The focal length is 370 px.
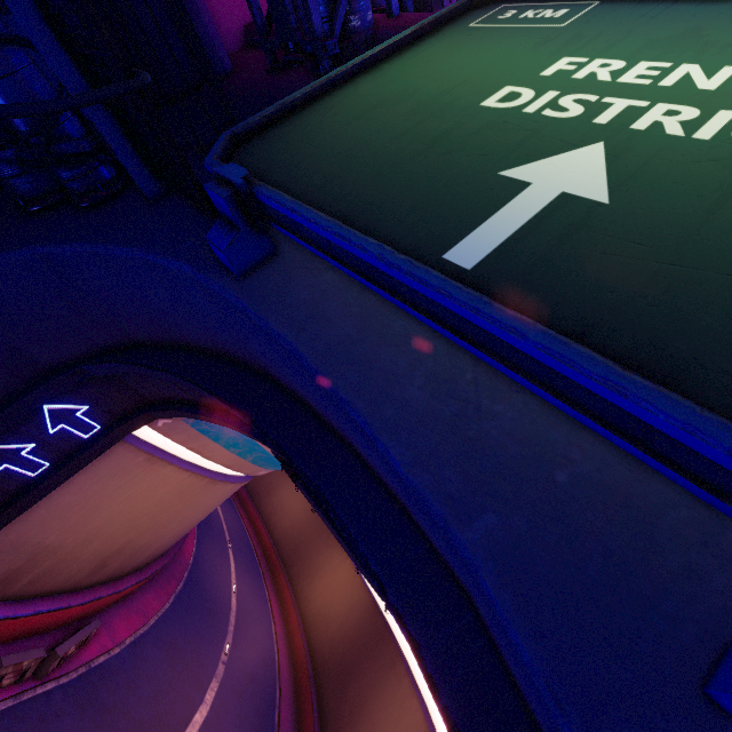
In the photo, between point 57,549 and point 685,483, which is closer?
point 685,483

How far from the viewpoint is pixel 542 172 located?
288 cm

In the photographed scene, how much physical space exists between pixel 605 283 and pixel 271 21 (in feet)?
33.6

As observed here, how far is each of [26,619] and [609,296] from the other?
18282mm

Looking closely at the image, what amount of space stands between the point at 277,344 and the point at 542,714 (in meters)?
3.48

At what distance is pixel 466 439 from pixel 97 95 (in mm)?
4242

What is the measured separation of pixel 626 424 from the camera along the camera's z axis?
174cm

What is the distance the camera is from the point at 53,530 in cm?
1119

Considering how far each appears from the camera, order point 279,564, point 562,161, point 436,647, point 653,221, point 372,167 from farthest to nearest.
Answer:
point 279,564, point 436,647, point 372,167, point 562,161, point 653,221

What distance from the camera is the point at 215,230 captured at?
407 centimetres

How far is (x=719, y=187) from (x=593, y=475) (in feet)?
6.68

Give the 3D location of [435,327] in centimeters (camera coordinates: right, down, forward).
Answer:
(47, -26, 250)

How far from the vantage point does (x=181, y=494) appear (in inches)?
587

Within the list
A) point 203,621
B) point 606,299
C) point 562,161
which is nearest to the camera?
point 606,299

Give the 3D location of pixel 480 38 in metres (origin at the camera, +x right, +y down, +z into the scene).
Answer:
(1.55, -4.42, 4.94)

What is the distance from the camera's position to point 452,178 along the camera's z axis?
10.2 ft

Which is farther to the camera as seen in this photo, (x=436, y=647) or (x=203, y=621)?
(x=203, y=621)

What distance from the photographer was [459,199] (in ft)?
9.58

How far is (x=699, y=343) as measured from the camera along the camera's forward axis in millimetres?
1783

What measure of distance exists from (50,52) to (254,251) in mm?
3605

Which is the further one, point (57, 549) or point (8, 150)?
point (57, 549)

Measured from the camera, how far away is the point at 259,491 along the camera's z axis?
49031mm

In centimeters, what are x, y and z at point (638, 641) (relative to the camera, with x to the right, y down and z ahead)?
(127, 128, 171)
